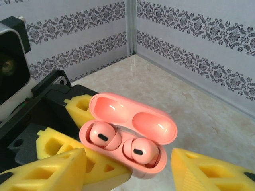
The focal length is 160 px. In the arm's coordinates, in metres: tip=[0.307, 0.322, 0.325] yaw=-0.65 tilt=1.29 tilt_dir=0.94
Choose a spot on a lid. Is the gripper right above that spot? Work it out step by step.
Lid: at (133, 115)
Going straight down, the gripper lands at: (128, 158)
Gap right in the picture ≈ 0.004 m
Gap up in the picture ≈ 0.022 m
Picture right, in the arm's axes = (cos(yaw), sin(yaw)) = (cos(-0.65), sin(-0.65)) = (0.796, -0.605)
Picture up, in the arm's axes = (-sin(yaw), cos(yaw)) = (0.605, 0.796)
Move = gap right × picture right + gap up × picture up = 0.004 × (0.796, -0.605) + 0.022 × (0.605, 0.796) = (0.016, 0.015) m
New position = tip + move = (0.307, 0.322) + (0.016, 0.015) = (0.323, 0.337) m
Length of the move = √(0.016² + 0.015²) = 0.022 m
Lined up (within 0.02 m)? 0.022 ≥ 0.02, so no
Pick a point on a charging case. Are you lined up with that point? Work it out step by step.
Charging case: at (153, 167)
Going straight down, the gripper lands at: (128, 158)
Gap right in the picture ≈ 0.015 m
Gap up in the picture ≈ -0.002 m
Picture right, in the arm's axes = (cos(yaw), sin(yaw)) = (cos(-0.65), sin(-0.65)) = (0.796, -0.605)
Picture up, in the arm's axes = (-sin(yaw), cos(yaw)) = (0.605, 0.796)
Move = gap right × picture right + gap up × picture up = 0.015 × (0.796, -0.605) + (-0.002) × (0.605, 0.796) = (0.011, -0.011) m
New position = tip + move = (0.307, 0.322) + (0.011, -0.011) = (0.318, 0.311) m
Length of the move = √(0.011² + (-0.011)²) = 0.016 m
Lined up (within 0.02 m)? 0.016 < 0.02, so yes
